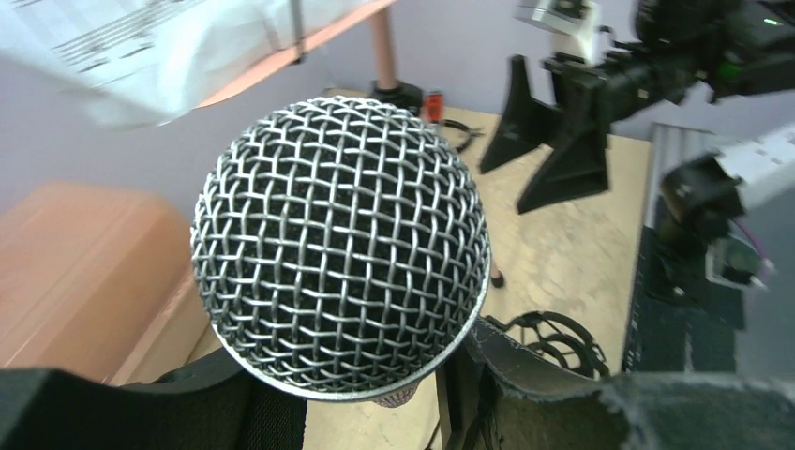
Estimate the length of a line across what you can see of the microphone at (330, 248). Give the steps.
Actual size ≈ 6.2 cm
Opposite edges: (191, 236), (489, 262)
Size in pixels = √((489 - 191)² + (262 - 236)²) = 299 px
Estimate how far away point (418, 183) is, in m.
0.077
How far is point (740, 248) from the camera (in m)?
0.564
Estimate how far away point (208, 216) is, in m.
0.076
